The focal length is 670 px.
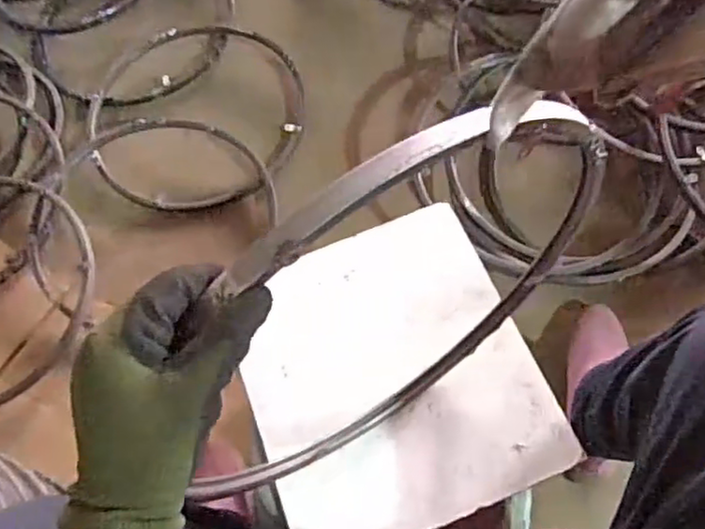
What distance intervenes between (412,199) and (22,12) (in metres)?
0.93

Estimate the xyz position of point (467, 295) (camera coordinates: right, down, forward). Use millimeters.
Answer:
(126, 34, 712)

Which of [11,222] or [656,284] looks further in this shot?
[11,222]

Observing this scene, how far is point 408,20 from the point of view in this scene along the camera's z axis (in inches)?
52.17

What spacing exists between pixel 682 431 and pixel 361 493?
0.31m

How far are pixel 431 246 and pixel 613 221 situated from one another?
434mm

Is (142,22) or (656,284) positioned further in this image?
(142,22)

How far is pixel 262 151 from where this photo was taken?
1.20 metres

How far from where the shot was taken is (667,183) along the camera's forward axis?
0.98 metres

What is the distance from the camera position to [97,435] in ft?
1.01

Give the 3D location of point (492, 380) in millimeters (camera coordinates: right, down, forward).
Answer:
(144, 118, 666)

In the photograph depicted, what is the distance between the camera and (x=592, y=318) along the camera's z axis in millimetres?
944

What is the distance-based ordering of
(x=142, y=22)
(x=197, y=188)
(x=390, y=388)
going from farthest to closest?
(x=142, y=22) > (x=197, y=188) > (x=390, y=388)

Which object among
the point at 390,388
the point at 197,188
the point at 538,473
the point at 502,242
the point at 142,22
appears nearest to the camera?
the point at 538,473

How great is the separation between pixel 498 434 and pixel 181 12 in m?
1.09

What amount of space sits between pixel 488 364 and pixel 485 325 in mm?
43

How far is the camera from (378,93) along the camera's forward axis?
123.4 centimetres

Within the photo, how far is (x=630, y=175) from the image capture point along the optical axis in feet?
3.32

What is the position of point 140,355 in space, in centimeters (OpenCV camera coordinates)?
(-9.2, 4.0, 30.3)

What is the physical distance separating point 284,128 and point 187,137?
179 mm

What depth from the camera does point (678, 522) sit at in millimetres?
443

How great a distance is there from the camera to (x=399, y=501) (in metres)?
0.63

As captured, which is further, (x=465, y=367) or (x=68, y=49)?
(x=68, y=49)
